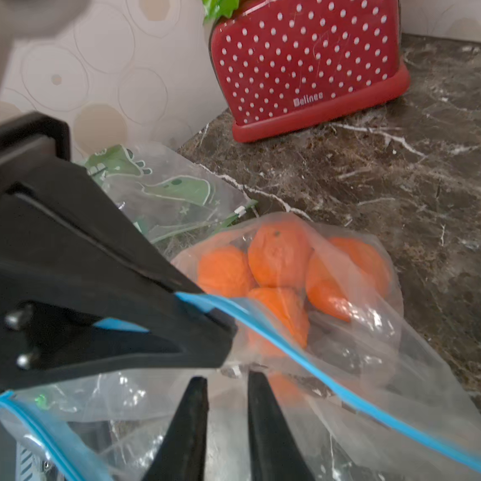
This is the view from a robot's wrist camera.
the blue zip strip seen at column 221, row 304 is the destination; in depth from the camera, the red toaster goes closer
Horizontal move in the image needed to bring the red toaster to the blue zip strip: left.
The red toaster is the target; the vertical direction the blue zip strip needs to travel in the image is up.
